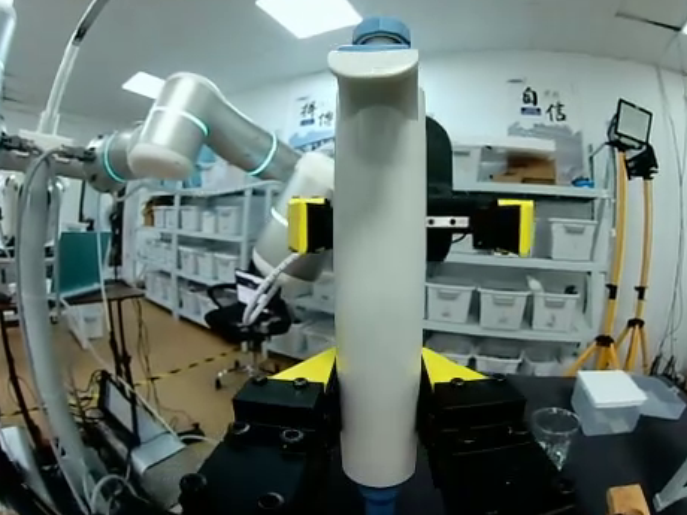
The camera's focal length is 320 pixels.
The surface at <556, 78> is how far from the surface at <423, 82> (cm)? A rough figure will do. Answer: 112 centimeters
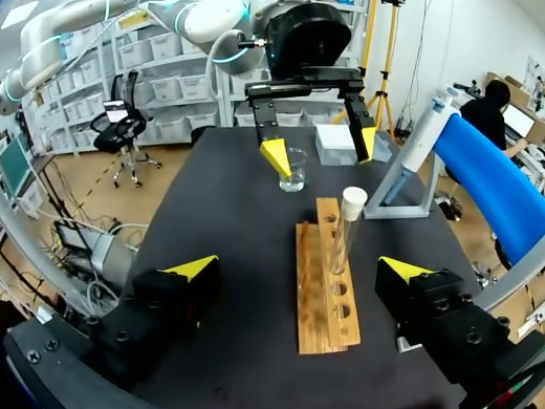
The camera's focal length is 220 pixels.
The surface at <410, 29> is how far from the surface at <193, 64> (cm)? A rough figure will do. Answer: 235 centimeters
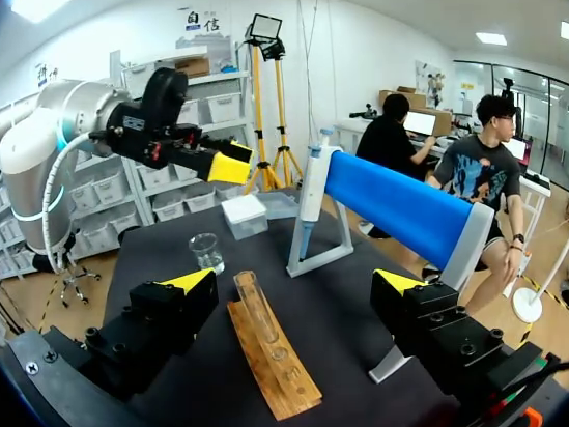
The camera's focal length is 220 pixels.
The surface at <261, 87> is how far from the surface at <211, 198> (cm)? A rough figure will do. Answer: 130 centimeters
